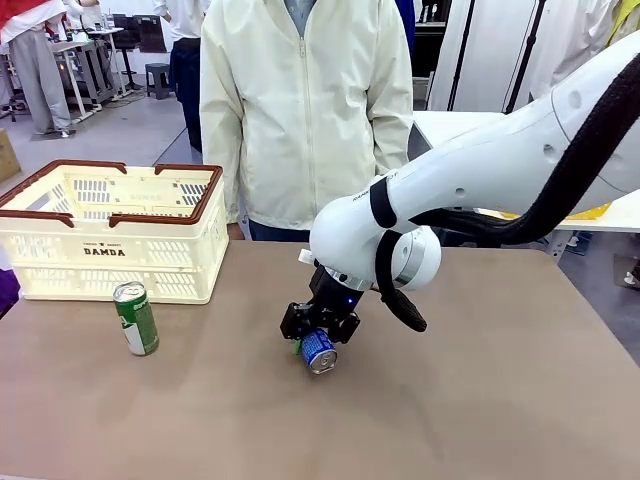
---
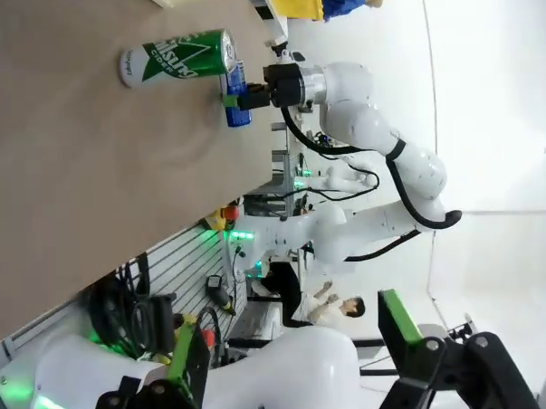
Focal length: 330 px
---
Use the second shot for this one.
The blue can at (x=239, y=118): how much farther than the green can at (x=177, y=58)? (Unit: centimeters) About 36.1 centimeters further away.
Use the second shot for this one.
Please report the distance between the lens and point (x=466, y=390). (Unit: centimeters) The camera is 8.5 centimeters from point (x=466, y=390).
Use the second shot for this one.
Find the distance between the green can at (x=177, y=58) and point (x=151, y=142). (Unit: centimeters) roughly 14.4 centimeters
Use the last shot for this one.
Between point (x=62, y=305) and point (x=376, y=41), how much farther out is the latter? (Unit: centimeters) Around 378.1 centimeters deeper.
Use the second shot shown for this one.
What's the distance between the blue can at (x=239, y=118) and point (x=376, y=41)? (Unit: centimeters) Approximately 439.3 centimeters.
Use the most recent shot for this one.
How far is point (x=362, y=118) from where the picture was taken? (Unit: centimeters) Roughly 62.2 centimeters.
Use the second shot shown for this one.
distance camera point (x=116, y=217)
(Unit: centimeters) About 35.0 centimeters.
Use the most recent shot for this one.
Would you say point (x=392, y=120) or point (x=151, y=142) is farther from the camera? My answer is point (x=392, y=120).
